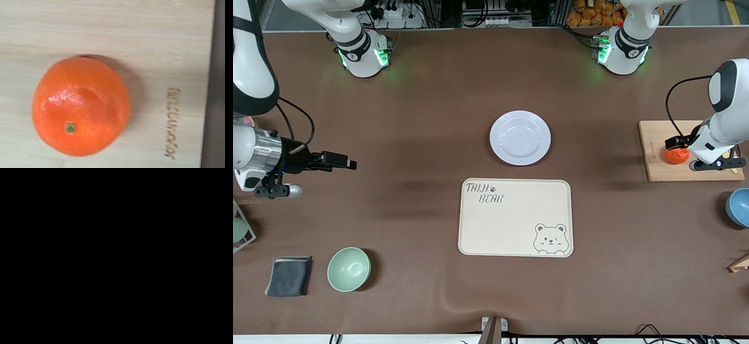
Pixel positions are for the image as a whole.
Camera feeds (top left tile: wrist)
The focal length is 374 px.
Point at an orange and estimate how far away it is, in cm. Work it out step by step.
Pixel: (82, 106)
Endpoints: (44, 142), (114, 71)
Span in pixels = √((114 − 44)² + (142 − 71)²) = 100 px
Real span ≈ 7.5 cm
Distance from the camera = focal length × real span ÷ span in pixels = 374 × 7.5 ÷ 100 = 28.1 cm
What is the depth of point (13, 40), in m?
0.313
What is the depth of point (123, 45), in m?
0.301
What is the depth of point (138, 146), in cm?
33.3
